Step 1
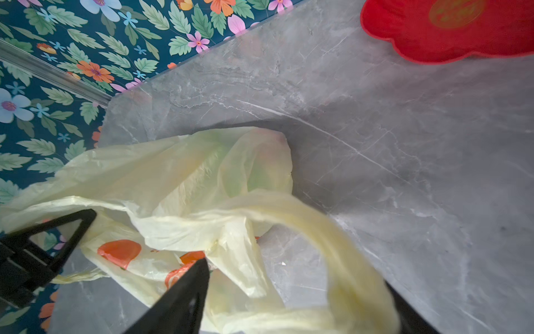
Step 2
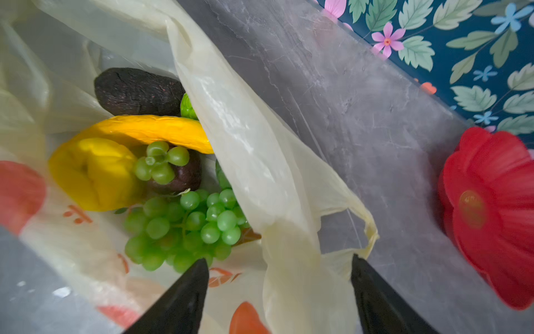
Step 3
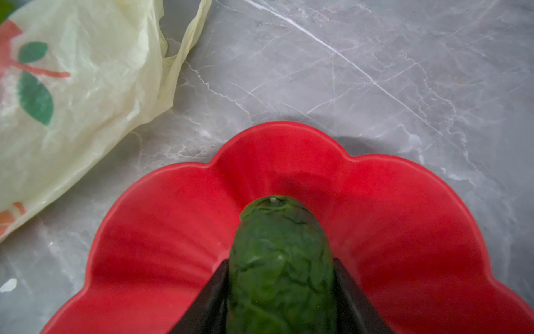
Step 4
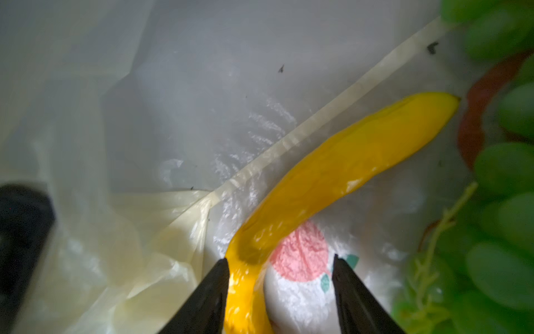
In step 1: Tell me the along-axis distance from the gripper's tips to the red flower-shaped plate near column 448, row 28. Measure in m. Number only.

0.256

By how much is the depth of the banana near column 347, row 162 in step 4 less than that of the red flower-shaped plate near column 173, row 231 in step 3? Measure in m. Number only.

0.036

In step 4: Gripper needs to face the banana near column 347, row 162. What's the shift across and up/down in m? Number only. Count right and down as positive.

[0.034, -0.046]

